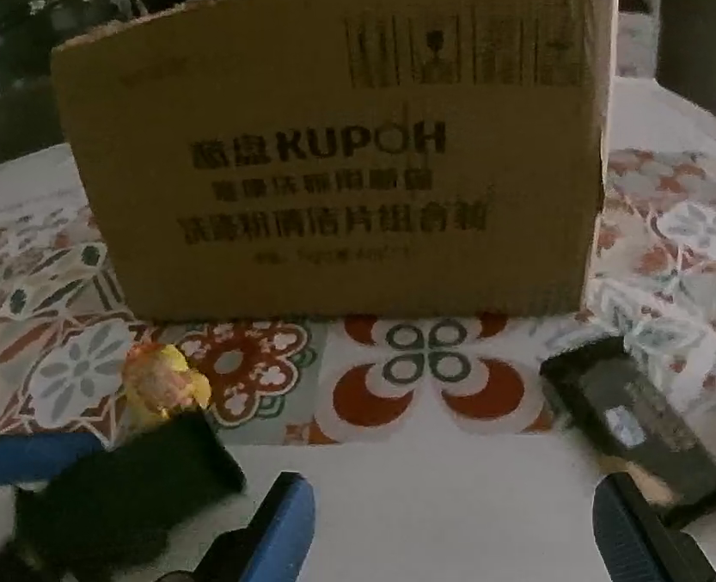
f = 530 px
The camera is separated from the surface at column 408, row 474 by 6.9 inches.
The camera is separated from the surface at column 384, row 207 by 8.3 inches.
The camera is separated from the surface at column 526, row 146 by 7.3 inches.
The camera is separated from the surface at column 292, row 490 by 4.2 inches.
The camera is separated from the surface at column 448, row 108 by 7.2 inches.
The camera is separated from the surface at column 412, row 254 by 8.7 inches.
